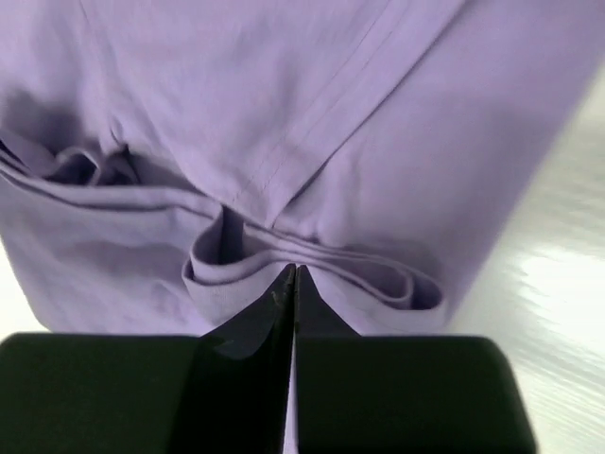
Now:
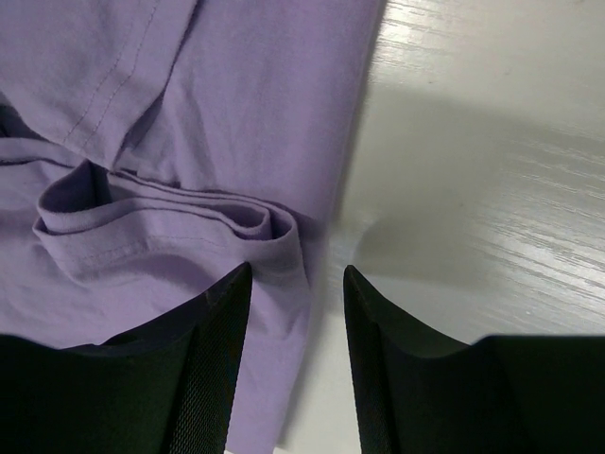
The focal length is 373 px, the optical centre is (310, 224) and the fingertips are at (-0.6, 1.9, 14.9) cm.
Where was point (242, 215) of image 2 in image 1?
[386, 283]
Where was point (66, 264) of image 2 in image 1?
[209, 310]
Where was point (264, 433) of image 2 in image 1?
out of view
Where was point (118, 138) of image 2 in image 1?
[283, 202]
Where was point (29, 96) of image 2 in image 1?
[204, 160]
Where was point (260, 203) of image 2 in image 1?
[404, 267]
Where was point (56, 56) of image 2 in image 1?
[236, 127]
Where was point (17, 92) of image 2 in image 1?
[190, 154]
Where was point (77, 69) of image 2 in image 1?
[252, 138]
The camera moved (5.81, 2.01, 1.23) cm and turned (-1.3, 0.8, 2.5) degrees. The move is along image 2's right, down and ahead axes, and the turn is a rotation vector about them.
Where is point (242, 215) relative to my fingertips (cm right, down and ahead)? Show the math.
Match in image 1: (386, 283)
Lens distortion: small
Without the rotation = (386, 283) rotated by (1.3, -0.8, -2.5) degrees = (383, 271)
Disparity in x = 383 − 242 = 141 px
Pixels from centre = 383 − 310 = 73 px
Depth = (focal length × move right − pixels from centre × move ahead) / disparity = (373 × 5.81 − 73 × 1.23) / 141 = (2167.13 − 89.79) / 141 = 2077.34 / 141 = 14.7 cm
Right of the camera = (x − centre x) × depth / focal length = (242 − 310) × 14.7 / 373 = -2.7 cm
Down from the camera = (y − centre y) × depth / focal length = (215 − 224) × 14.7 / 373 = -0.4 cm
From the fingertips = (right, down, depth) − fingertips = (-2.7, -0.4, 14.7) − (-0.6, 1.9, 14.9) = (-2.1, -2.3, -0.2) cm
Would closing now pinch that exact spot? no
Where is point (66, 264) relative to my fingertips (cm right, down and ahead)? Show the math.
Match in image 1: (209, 310)
Lens distortion: small
Without the rotation = (209, 310) rotated by (1.3, -0.8, -2.5) degrees = (208, 306)
Disparity in x = 208 − 66 = 142 px
Pixels from centre = 208 − 310 = -102 px
Depth = (focal length × move right − pixels from centre × move ahead) / disparity = (373 × 5.81 − (-102) × 1.23) / 142 = (2167.13 − (-125.46)) / 142 = 2292.59 / 142 = 16.1 cm
Right of the camera ≈ -10.7 cm
Down from the camera ≈ 1.8 cm
From the fingertips = (right, down, depth) − fingertips = (-10.7, 1.8, 16.1) − (-0.6, 1.9, 14.9) = (-10.1, -0.1, 1.2) cm
Would closing now pinch that exact spot? no
